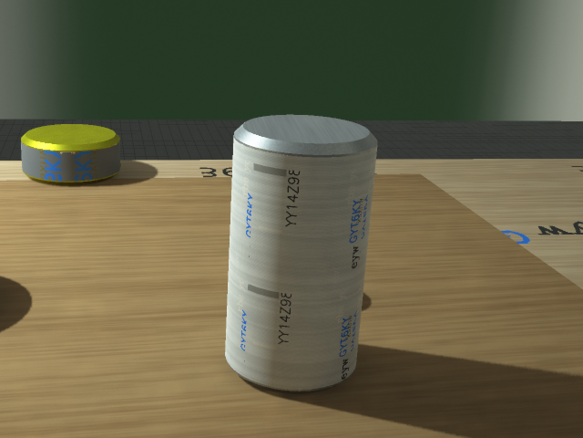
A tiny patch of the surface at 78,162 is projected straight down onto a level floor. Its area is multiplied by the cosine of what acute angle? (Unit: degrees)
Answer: 90
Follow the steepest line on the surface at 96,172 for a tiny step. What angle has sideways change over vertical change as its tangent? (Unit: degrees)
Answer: 0
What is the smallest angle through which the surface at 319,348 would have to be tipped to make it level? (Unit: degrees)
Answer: 90
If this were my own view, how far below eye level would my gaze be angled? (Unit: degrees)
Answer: 19
